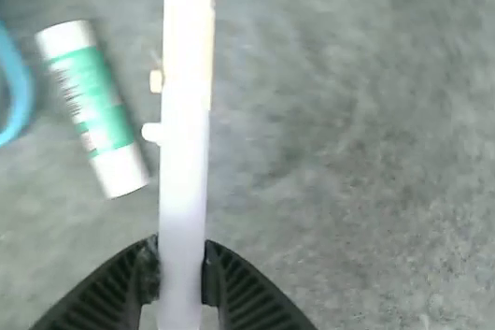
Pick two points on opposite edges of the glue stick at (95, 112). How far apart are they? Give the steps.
Real span ~ 8.1 cm
Edge pixels: (60, 24), (128, 192)
Span in the image = sqrt((128 - 60)**2 + (192 - 24)**2) = 181 px
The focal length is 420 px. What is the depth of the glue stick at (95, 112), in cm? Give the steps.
Depth = focal length * real span / span in the image = 420 * 8.1 / 181 = 18.8 cm
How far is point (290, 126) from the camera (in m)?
0.22
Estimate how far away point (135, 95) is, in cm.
21.0
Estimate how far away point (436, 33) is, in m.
0.22
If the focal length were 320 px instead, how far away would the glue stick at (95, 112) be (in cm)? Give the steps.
Depth = focal length * real span / span in the image = 320 * 8.1 / 181 = 14.3 cm
